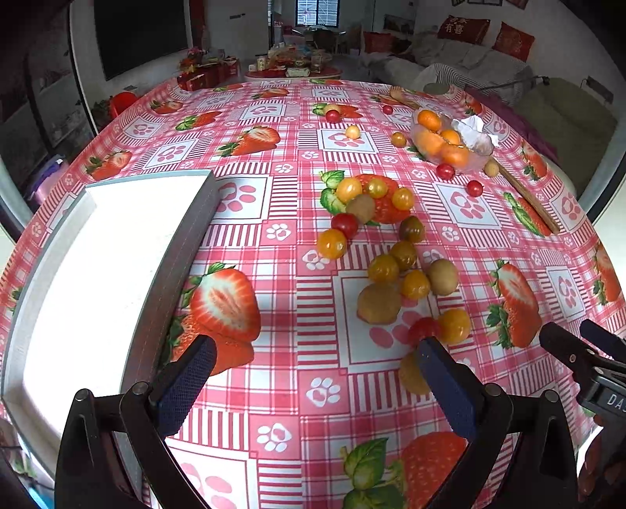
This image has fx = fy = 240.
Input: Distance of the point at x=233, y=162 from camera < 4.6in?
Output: No.
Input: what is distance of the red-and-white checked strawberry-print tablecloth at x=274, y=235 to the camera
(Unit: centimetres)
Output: 19cm.
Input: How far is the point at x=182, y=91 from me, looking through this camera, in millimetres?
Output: 446mm.
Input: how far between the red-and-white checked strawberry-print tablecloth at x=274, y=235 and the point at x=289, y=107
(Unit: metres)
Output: 0.31m.
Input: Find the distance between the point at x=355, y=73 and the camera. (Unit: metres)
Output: 2.59m.
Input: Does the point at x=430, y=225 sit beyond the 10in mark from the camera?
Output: No.
